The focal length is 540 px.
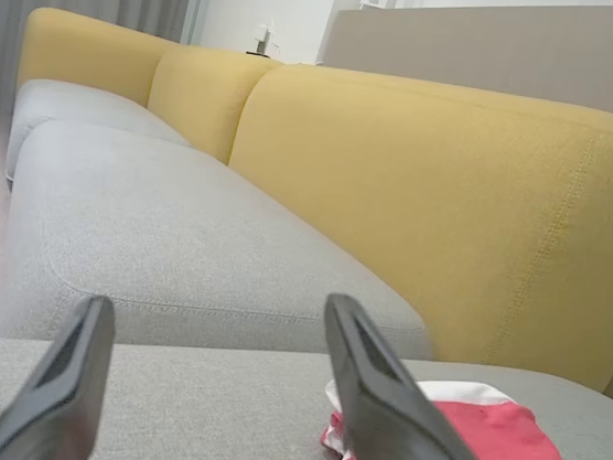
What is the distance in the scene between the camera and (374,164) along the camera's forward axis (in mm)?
1060

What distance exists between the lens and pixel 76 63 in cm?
245.3

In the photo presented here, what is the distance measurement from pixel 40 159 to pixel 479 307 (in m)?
0.833

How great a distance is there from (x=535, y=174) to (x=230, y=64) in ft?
4.083

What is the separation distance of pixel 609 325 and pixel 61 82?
7.526ft

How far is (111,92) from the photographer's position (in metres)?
2.537

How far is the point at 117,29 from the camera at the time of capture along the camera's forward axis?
8.341 ft

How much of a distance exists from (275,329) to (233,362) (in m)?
0.244

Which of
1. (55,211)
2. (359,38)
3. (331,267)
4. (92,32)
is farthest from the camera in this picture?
(92,32)

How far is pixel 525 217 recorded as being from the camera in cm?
78.1

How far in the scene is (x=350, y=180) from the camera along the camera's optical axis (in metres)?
1.117

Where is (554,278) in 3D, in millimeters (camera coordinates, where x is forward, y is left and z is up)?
(774, -325, -67)

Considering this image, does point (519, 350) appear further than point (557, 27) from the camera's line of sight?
No

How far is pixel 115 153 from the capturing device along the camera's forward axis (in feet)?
3.570

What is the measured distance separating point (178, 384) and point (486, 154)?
645 millimetres

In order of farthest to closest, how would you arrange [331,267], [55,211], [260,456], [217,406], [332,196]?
[332,196] > [331,267] > [55,211] > [217,406] > [260,456]

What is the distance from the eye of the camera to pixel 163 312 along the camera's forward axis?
58.3 cm

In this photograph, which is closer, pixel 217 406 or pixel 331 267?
pixel 217 406

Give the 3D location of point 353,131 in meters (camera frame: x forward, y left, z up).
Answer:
(1.140, -0.090, 0.196)

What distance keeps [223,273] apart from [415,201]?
41.1cm

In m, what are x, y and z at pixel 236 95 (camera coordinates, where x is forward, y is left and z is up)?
(1.691, 0.219, 0.415)

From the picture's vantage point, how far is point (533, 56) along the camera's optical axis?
1212mm

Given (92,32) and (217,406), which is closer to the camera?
(217,406)
